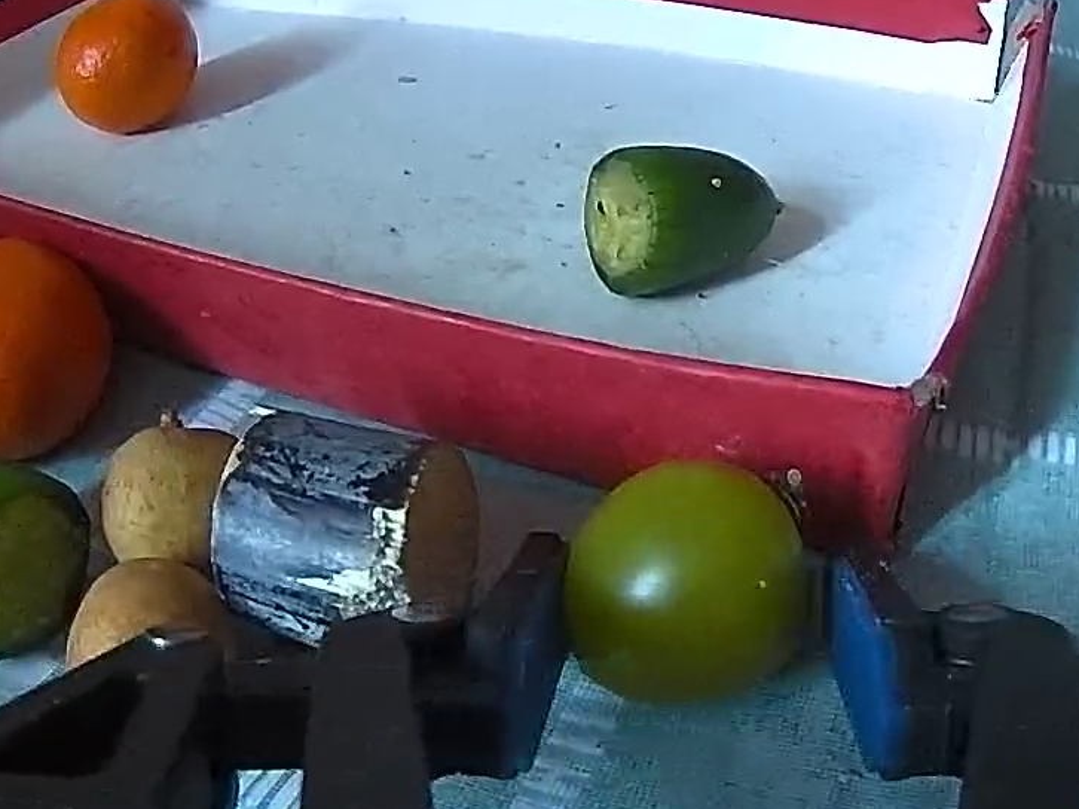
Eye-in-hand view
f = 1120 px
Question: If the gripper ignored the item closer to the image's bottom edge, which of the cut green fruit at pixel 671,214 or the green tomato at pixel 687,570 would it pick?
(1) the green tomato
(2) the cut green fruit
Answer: (2) the cut green fruit

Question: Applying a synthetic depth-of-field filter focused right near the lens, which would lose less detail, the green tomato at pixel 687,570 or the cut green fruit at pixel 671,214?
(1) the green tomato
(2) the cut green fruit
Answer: (1) the green tomato

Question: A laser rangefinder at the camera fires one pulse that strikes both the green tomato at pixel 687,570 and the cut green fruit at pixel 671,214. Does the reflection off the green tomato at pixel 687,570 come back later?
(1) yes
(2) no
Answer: (2) no

